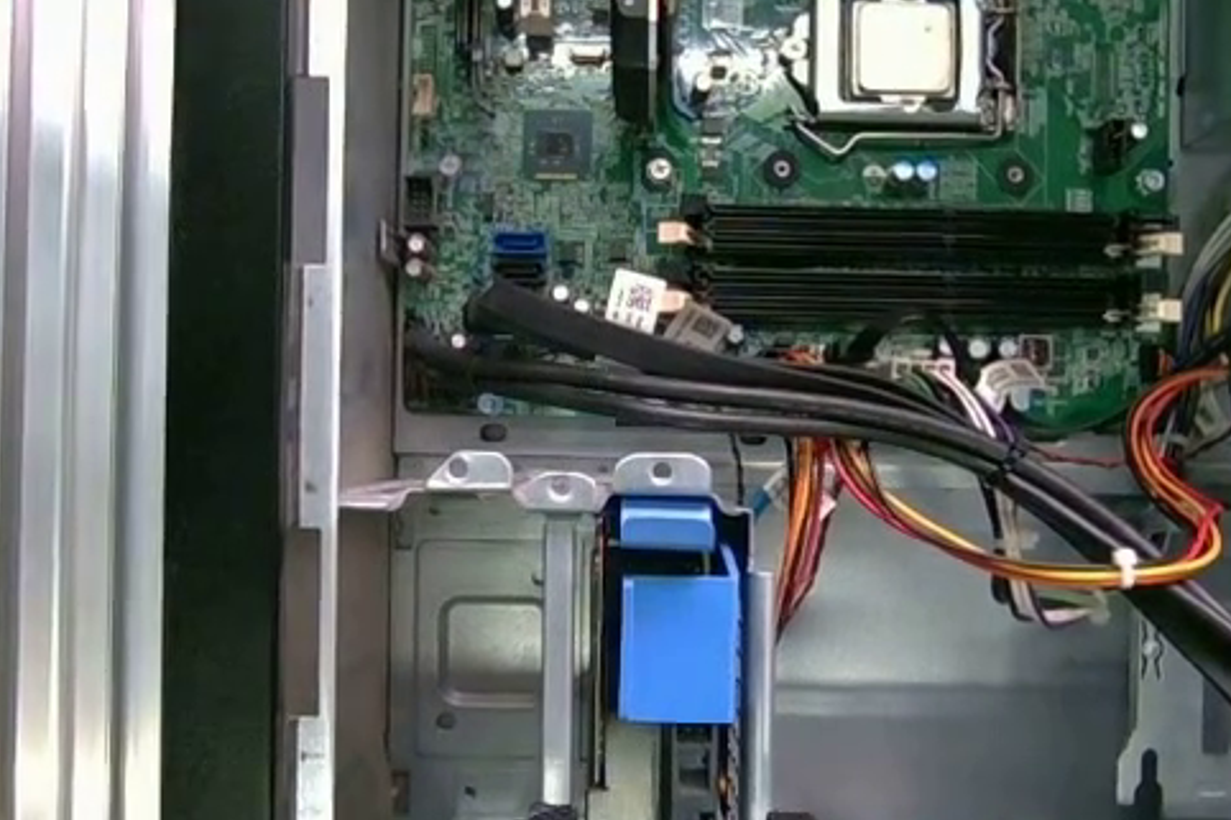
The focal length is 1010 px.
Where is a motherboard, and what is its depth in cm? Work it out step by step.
Location: (759, 90)
Edge pixels: (406, 93), (1169, 127)
Span in pixels = sqrt((1169 - 406)^2 + (127 - 93)^2) = 764 px
Actual span: about 24.4 cm
Distance from the camera = focal length * actual span / span in pixels = 1010 * 24.4 / 764 = 32.3 cm
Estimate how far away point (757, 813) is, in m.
0.19
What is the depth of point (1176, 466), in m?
0.30
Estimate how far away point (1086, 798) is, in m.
0.33
